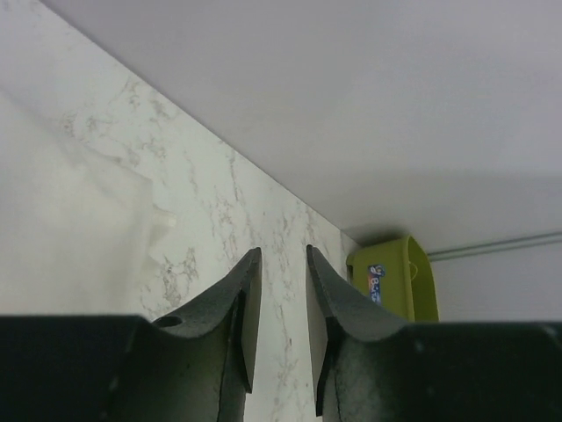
Q: What's the depth to the spot at pixel (466, 204)?
[A] 31 inches [B] 53 inches
A: [A]
Q: Find the depth of the spot at pixel (316, 69).
[A] 4 inches [B] 11 inches [C] 19 inches [D] 7 inches
A: [C]
Q: Check if the spot at pixel (515, 165) is closer to camera than the spot at pixel (125, 123).
[A] No [B] Yes
A: [A]
Q: What's the camera depth reading for the spot at pixel (491, 98)?
[A] 10 inches [B] 20 inches
A: [B]
Q: What's the straight distance from the spot at pixel (316, 69) over to the spot at pixel (215, 232)?
[A] 12 inches [B] 7 inches
A: [A]
